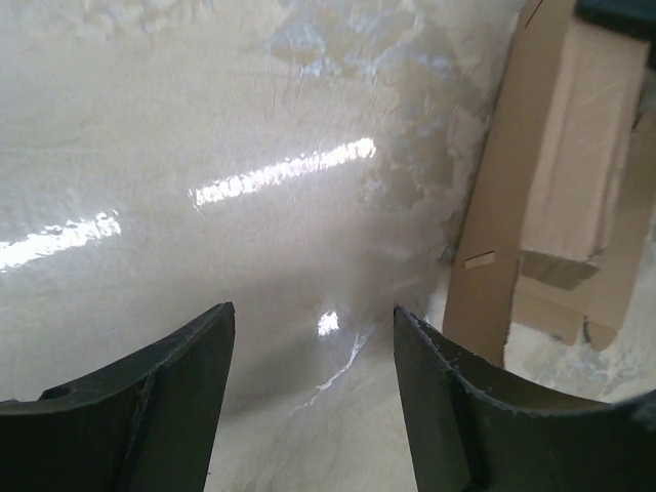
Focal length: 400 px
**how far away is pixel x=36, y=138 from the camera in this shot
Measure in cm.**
Roughly 16.0 cm from the viewpoint.

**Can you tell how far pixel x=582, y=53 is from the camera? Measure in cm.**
13.3 cm, roughly.

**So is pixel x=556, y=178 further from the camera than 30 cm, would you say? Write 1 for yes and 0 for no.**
0

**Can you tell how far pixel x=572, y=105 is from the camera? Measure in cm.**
It's about 13.0 cm away.

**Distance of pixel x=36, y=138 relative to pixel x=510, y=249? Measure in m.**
Around 0.188 m, point to point.

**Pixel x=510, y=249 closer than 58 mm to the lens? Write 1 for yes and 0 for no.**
0

